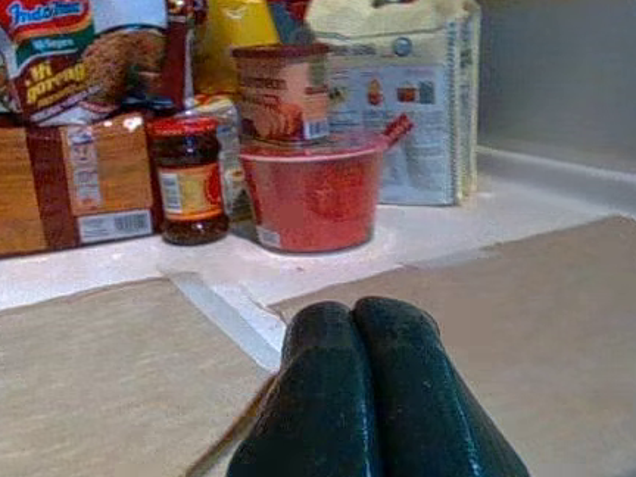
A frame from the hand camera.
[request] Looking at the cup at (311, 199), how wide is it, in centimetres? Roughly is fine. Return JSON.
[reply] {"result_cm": 10}
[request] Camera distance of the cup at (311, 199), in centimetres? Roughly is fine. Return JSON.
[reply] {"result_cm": 46}
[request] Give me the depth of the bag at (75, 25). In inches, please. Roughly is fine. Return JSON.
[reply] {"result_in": 19}
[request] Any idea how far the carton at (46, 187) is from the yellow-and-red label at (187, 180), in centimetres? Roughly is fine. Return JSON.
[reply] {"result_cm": 12}
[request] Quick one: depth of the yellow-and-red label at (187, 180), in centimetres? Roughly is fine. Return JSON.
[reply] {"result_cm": 50}
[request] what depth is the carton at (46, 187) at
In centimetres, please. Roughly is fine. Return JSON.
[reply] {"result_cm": 50}
